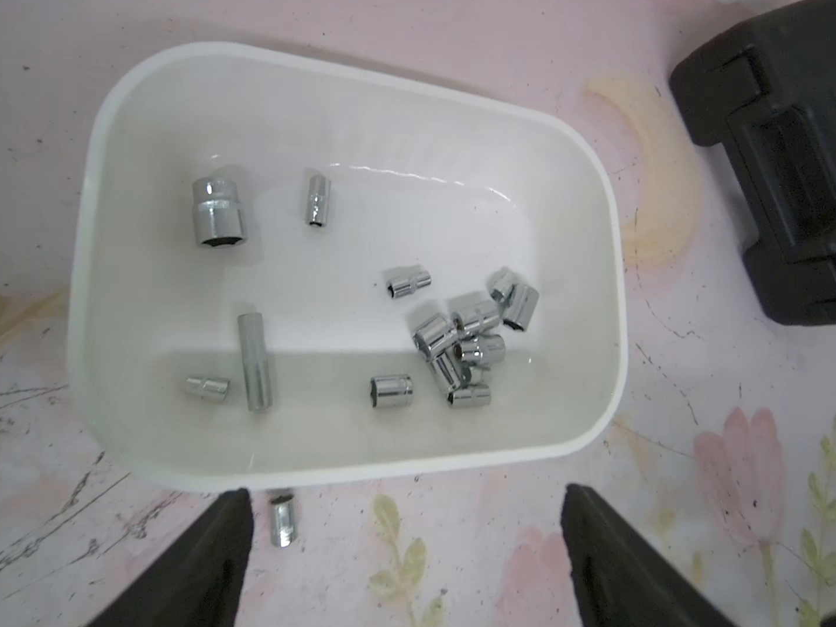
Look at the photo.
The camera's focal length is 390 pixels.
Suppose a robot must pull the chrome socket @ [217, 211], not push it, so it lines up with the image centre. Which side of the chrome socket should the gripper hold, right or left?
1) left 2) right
2)
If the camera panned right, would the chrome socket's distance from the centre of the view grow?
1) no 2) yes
2)
